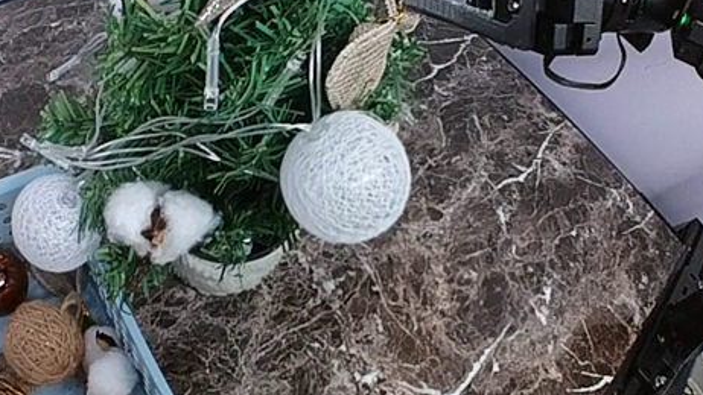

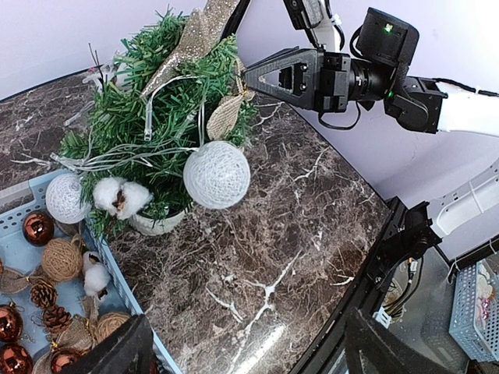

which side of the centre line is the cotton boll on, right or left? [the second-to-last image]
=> Left.
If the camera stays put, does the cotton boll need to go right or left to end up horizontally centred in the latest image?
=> Right.
